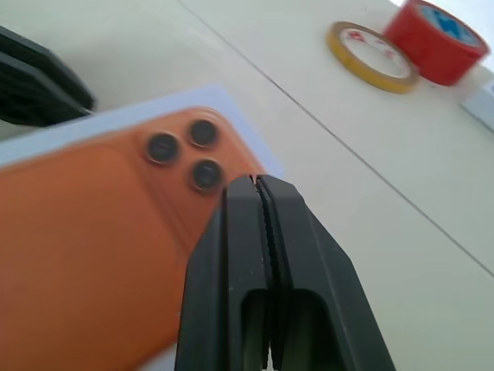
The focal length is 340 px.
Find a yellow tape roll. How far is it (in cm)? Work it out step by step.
Location: (343, 34)
Endpoints: (329, 30), (415, 84)
Size in the image = √((415 - 329)² + (84 - 30)²) = 102 px
Physical size ≈ 11.2 cm
Distance from the camera = focal length × physical size / size in the image = 340 × 11.2 / 102 = 37.3 cm
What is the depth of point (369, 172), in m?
0.251
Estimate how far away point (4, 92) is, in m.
0.141
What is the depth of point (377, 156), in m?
0.268
